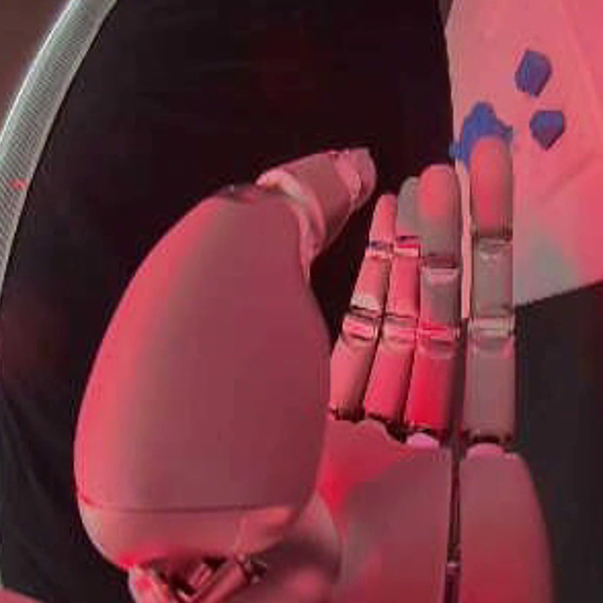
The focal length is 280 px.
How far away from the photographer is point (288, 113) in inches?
29.79

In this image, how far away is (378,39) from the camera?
2.483ft

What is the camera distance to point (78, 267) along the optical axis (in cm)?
75.8

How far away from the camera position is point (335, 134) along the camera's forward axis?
2.412ft

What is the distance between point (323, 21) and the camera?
2.595 feet

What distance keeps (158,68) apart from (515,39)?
46.12 inches

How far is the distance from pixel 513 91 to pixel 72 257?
1.15m

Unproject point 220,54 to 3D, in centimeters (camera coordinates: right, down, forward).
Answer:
(-30.5, -72.1, 81.6)

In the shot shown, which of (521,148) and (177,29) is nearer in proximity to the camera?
(521,148)

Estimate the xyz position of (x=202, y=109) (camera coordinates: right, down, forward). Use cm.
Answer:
(-33.7, -50.5, 78.7)

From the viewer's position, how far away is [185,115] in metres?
0.79

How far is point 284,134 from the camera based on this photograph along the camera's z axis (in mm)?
750

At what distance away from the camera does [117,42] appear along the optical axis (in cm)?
90.7

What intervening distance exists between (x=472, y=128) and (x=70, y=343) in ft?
3.65

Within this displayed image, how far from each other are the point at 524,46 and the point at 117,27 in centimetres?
168.5

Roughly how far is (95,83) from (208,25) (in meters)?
0.58

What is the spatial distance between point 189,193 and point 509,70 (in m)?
0.79

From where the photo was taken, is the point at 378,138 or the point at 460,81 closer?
the point at 460,81

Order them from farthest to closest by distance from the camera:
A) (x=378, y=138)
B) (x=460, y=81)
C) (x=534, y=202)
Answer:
1. (x=378, y=138)
2. (x=460, y=81)
3. (x=534, y=202)

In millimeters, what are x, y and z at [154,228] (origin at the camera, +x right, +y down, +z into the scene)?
(-444, -166, 748)

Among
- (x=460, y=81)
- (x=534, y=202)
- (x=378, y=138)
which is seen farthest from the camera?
(x=378, y=138)

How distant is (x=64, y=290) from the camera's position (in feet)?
2.47

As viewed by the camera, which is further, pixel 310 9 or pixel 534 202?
pixel 310 9
